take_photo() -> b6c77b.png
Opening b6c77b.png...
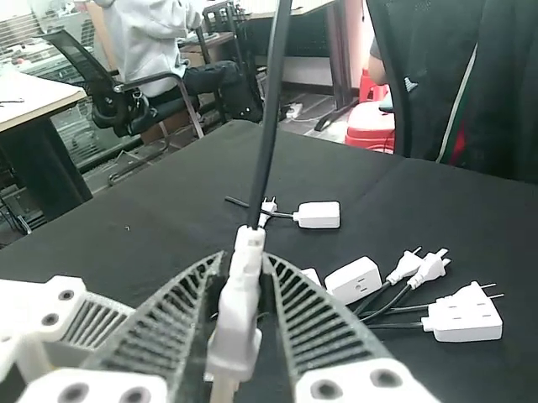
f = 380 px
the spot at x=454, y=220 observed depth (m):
0.408
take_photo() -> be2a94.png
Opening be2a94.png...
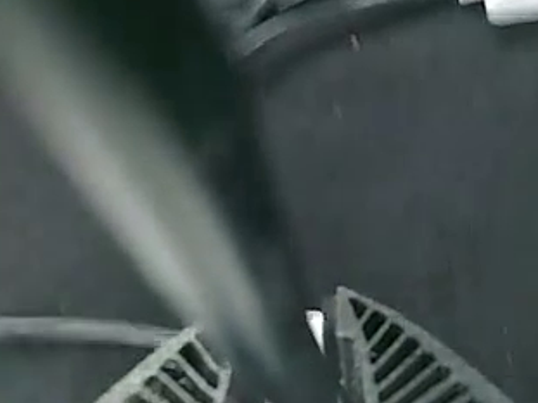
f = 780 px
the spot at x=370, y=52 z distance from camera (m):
0.233
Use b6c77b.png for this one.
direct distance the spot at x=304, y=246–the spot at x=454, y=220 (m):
0.162
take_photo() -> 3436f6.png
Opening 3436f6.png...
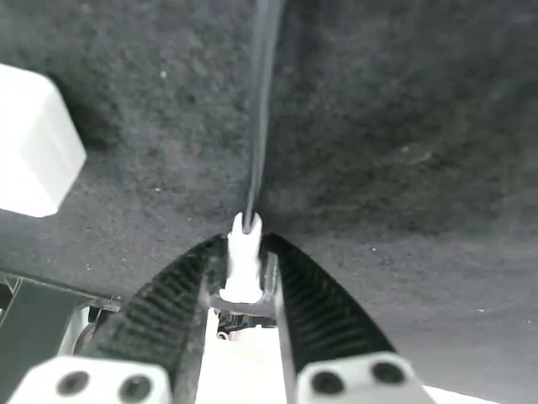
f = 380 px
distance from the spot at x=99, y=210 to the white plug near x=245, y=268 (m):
0.054
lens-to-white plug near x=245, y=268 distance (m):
0.121
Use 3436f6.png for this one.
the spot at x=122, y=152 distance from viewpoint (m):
0.099
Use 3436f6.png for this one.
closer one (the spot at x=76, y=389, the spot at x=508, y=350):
spot at x=76, y=389
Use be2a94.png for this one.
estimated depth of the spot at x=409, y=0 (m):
0.235
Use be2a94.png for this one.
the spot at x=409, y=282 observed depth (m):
0.212
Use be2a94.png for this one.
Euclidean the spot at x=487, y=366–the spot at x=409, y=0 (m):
0.110
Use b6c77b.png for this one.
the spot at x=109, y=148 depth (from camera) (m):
2.046
